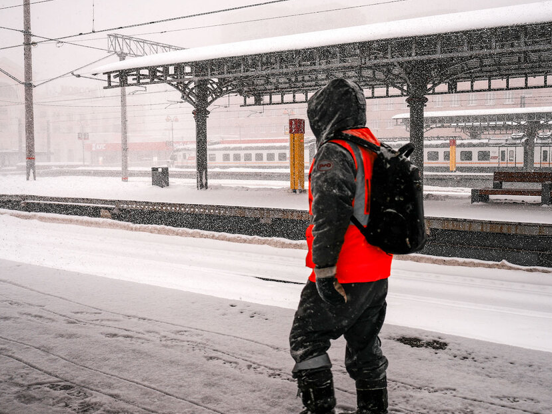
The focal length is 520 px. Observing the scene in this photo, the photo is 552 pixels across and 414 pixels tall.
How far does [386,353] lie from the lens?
162 inches

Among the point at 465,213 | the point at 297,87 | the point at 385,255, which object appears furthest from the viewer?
the point at 297,87

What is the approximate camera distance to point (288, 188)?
24.1 m

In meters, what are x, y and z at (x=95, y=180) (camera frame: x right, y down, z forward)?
(-9.98, -1.47, 28.41)

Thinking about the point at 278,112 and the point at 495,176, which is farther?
the point at 278,112

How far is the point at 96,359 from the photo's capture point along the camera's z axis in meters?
3.80

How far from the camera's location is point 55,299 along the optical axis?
557 cm

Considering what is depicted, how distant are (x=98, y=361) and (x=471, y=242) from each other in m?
7.33

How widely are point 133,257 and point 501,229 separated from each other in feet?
20.5

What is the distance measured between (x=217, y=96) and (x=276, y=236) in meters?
12.1

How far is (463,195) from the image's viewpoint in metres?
20.4

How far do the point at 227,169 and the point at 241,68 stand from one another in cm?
2637

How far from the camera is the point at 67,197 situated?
15569 millimetres

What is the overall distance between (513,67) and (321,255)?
1960 cm

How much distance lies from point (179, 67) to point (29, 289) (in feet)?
49.7

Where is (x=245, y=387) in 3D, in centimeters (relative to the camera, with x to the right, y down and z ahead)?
(-20, 118, 338)

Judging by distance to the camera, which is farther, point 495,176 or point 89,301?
point 495,176

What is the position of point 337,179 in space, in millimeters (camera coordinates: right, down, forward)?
(293, -134, 2569)

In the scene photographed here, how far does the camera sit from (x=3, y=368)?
3575mm

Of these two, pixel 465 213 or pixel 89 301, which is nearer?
pixel 89 301

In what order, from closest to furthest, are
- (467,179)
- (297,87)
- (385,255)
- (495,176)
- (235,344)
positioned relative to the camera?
(385,255)
(235,344)
(495,176)
(297,87)
(467,179)

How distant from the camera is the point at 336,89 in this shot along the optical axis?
110 inches

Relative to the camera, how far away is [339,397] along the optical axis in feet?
10.7
